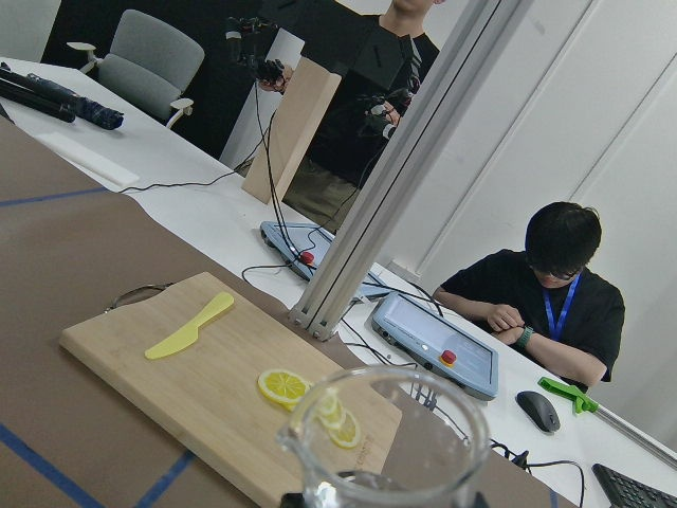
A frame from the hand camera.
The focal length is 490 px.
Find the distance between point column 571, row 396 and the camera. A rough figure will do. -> Depth: 124 cm.
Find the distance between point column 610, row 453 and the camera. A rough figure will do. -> Depth: 109 cm.
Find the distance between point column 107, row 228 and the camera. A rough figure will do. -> Depth: 69 cm.
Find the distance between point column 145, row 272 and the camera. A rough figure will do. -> Depth: 64 cm.
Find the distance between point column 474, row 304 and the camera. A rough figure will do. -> Depth: 157 cm.
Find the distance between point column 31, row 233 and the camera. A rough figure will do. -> Depth: 60 cm.
